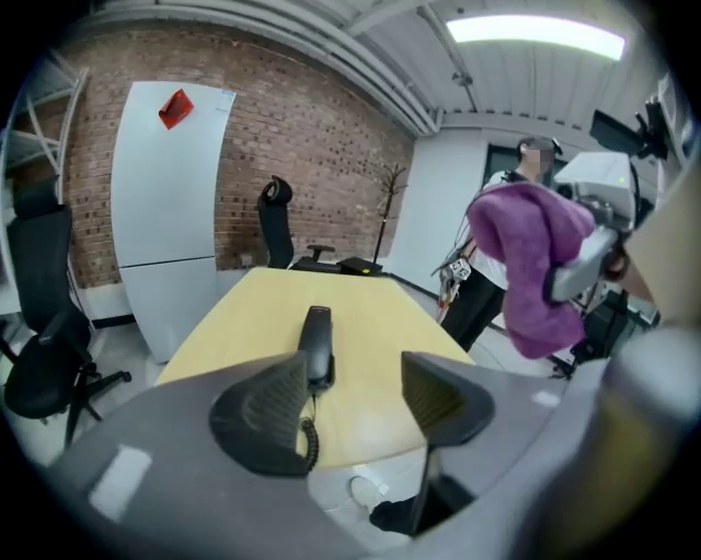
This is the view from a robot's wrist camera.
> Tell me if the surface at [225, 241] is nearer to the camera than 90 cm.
nope
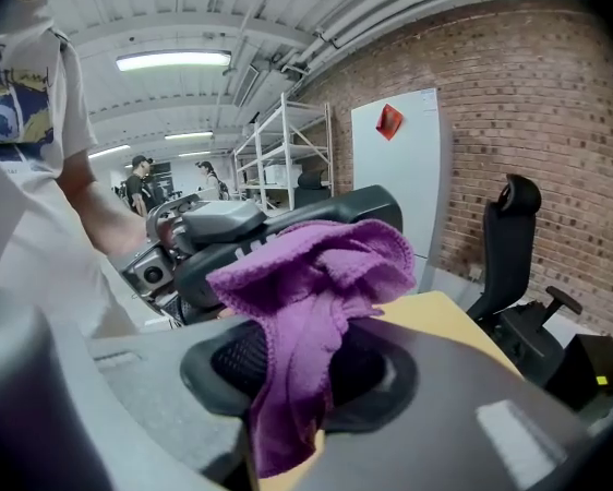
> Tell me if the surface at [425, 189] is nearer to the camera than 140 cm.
yep
